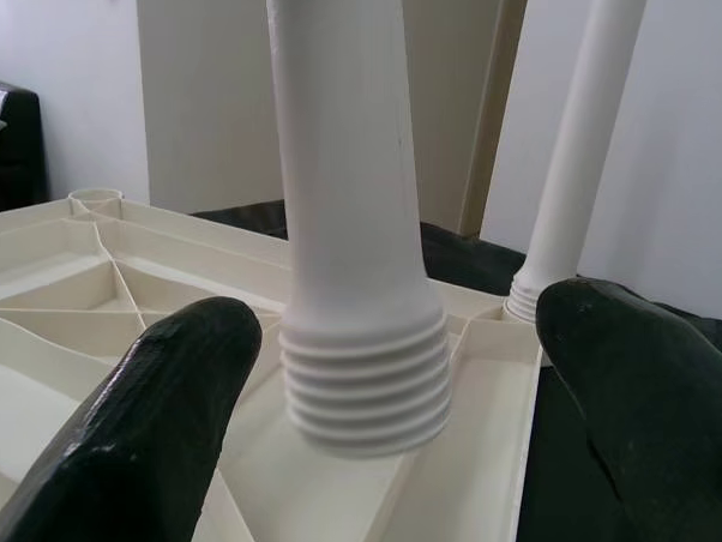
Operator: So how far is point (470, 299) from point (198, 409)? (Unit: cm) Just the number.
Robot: 25.1
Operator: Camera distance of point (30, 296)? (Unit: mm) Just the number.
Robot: 282
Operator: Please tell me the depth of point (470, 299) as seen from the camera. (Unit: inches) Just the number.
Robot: 12.0
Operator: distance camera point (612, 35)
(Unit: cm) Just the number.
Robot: 25.8
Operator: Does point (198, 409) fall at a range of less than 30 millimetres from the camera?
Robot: No
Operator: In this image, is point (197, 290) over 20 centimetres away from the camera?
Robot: Yes
